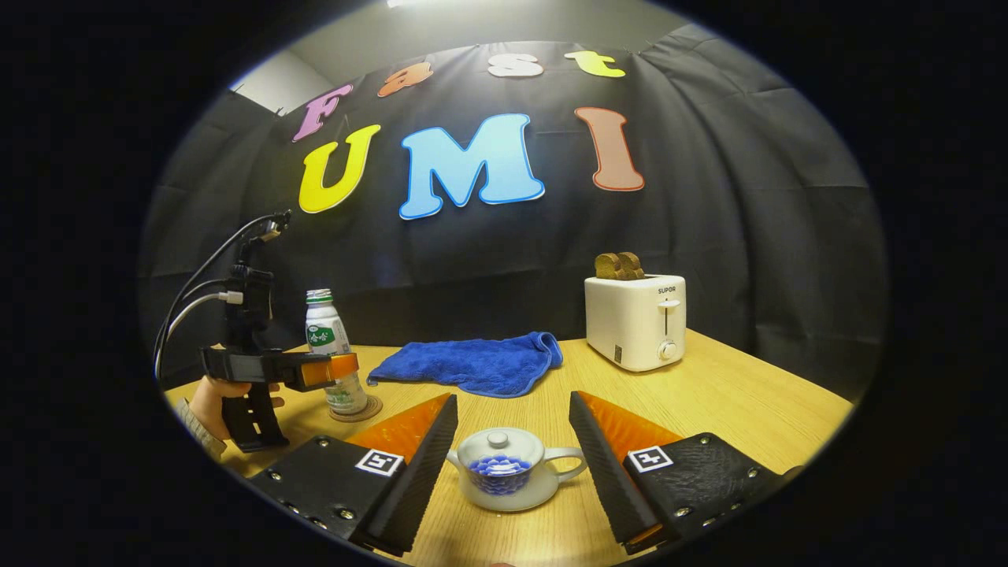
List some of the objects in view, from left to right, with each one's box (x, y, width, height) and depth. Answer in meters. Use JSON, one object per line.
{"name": "yellow letter U", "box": [298, 124, 82, 89], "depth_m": 0.576}
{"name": "blue towel", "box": [367, 332, 195, 66], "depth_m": 0.420}
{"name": "blue letter M", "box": [399, 113, 146, 107], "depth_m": 0.557}
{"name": "brown letter I", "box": [575, 107, 69, 84], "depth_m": 0.563}
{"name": "white toaster", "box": [585, 275, 102, 97], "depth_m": 0.344}

